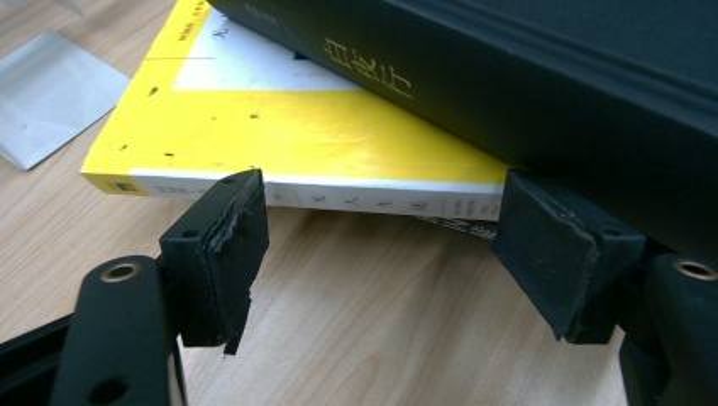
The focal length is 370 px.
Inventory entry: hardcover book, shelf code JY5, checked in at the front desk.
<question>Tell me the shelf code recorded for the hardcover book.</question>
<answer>The shelf code recorded for the hardcover book is JY5.</answer>
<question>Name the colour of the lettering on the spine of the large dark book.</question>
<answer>Gold or pale yellow</answer>
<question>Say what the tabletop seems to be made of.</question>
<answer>The tabletop seems to be made of light wood or a wood-look laminate.</answer>
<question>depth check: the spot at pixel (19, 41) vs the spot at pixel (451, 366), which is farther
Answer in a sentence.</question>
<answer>Of the two, the spot at pixel (19, 41) and the spot at pixel (451, 366), the farther is the spot at pixel (19, 41).</answer>
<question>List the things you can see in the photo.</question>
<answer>I can see a yellow and white book, a large black book, part of another dark printed item underneath, a pale flat piece at the left, a table and the black gripper fingers.</answer>
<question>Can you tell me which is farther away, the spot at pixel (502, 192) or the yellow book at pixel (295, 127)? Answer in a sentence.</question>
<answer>Comparing the spot at pixel (502, 192) with the yellow book at pixel (295, 127), the object at greater depth is the yellow book at pixel (295, 127).</answer>
